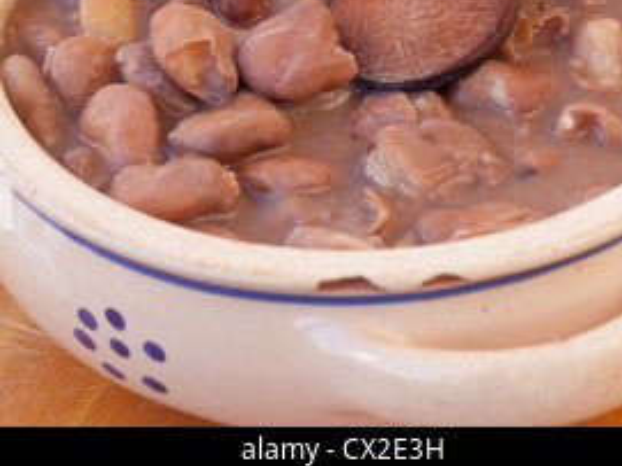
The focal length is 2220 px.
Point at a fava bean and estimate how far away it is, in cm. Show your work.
Location: (177, 189)
Opposite edges: (111, 189), (239, 191)
Span in the image = √((239 - 111)² + (191 - 189)²) = 128 px
Actual span ≈ 2.8 cm
Distance = focal length · actual span / span in the image = 2220 · 2.8 / 128 = 48.6 cm
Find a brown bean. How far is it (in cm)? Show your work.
Location: (432, 159)
Opposite edges: (363, 159), (503, 161)
Span in the image = √((503 - 363)² + (161 - 159)²) = 140 px
Actual span ≈ 3.2 cm
Distance = focal length · actual span / span in the image = 2220 · 3.2 / 140 = 50.7 cm
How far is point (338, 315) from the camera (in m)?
0.469
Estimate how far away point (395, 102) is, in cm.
51.8
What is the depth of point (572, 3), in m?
0.548
